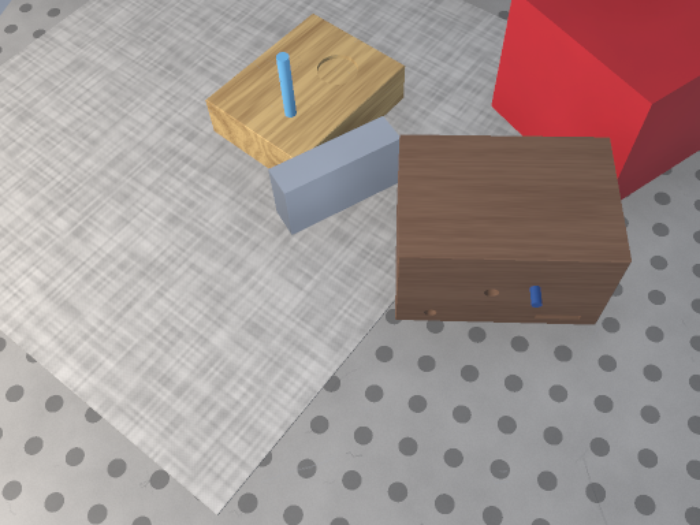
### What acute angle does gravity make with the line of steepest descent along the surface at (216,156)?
90°.

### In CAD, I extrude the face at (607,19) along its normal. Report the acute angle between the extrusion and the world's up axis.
0°.

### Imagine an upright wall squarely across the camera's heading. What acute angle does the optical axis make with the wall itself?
31°.

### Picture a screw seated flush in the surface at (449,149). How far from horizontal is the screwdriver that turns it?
90°.

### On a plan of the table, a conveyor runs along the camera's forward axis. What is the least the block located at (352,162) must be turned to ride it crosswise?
30°.

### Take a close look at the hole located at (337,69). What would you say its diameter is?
2.7 centimetres.

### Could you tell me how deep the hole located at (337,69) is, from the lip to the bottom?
0.3 centimetres.

